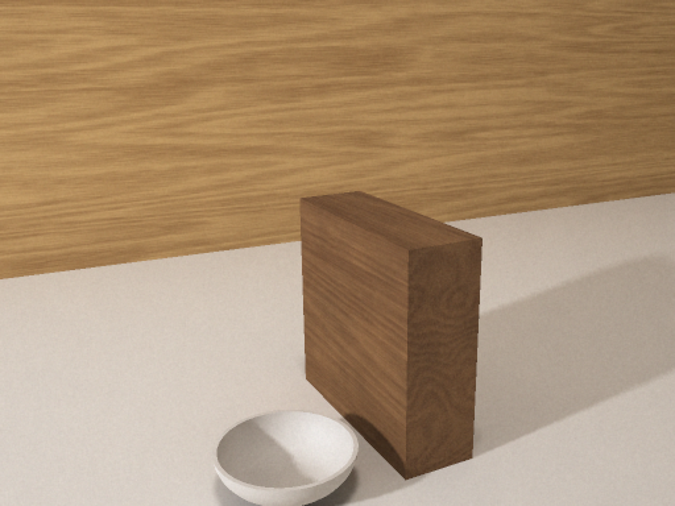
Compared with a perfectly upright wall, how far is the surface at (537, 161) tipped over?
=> 0 degrees.
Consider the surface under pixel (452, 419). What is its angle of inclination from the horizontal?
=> 90 degrees.
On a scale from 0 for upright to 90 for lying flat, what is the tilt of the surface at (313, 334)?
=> 0 degrees.
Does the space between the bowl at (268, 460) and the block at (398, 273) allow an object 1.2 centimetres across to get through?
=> Yes.
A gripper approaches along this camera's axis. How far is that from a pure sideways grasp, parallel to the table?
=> 17 degrees.
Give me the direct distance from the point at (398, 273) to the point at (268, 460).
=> 16.4 centimetres.
